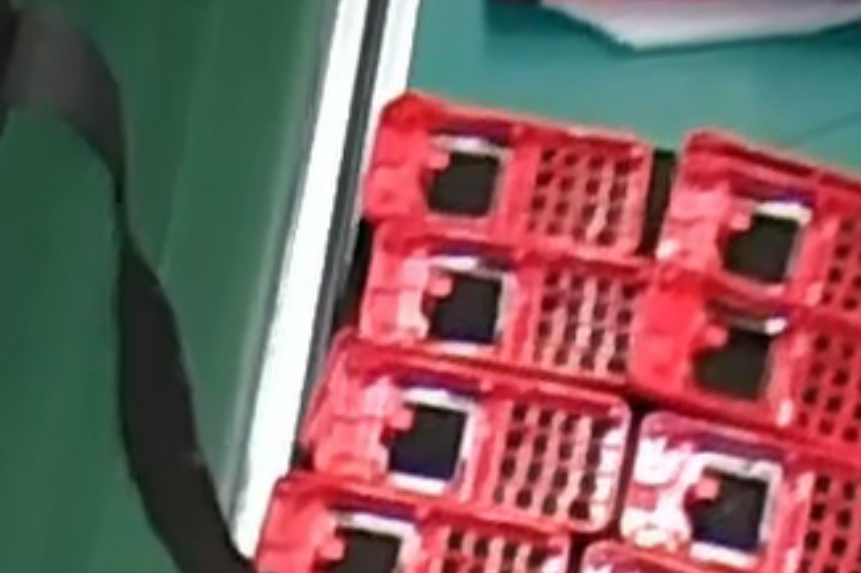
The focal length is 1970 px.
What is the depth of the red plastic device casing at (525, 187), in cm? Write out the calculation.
Opposite edges: (368, 157), (650, 194)
Real size: about 12.7 cm
Size in the image = sqrt((650 - 368)^2 + (194 - 157)^2) = 284 px
Distance = focal length * real size / size in the image = 1970 * 12.7 / 284 = 88.1 cm
